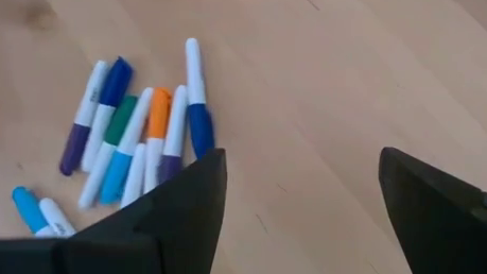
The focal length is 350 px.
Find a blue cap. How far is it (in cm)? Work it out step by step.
Location: (119, 78)
Endpoints: (108, 104), (125, 61)
Size in pixels = sqrt((125 - 108)**2 + (104 - 61)**2) = 46 px
Real size ~ 3.5 cm
Depth = focal length * real size / size in pixels = 350 * 3.5 / 46 = 26.6 cm
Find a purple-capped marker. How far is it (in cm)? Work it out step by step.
Location: (76, 141)
Endpoints: (66, 175), (102, 60)
Size in pixels = sqrt((102 - 66)**2 + (175 - 60)**2) = 121 px
Real size ~ 8.8 cm
Depth = focal length * real size / size in pixels = 350 * 8.8 / 121 = 25.5 cm
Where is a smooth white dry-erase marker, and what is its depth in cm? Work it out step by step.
Location: (119, 167)
Endpoints: (106, 204), (144, 89)
Size in pixels = sqrt((144 - 106)**2 + (204 - 89)**2) = 121 px
Real size ~ 8.5 cm
Depth = focal length * real size / size in pixels = 350 * 8.5 / 121 = 24.6 cm
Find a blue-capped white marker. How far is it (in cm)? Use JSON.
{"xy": [198, 114], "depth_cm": 24.1}
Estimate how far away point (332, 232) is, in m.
0.223
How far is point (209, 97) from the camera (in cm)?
25.1
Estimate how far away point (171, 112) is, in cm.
24.7
